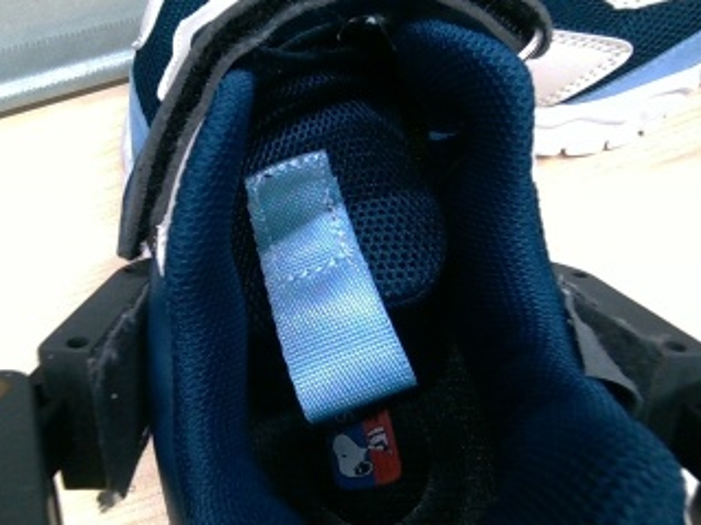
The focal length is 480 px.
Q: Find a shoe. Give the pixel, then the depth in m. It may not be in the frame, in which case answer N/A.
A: (338, 219), 0.074 meters
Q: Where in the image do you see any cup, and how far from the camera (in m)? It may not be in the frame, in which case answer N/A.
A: N/A
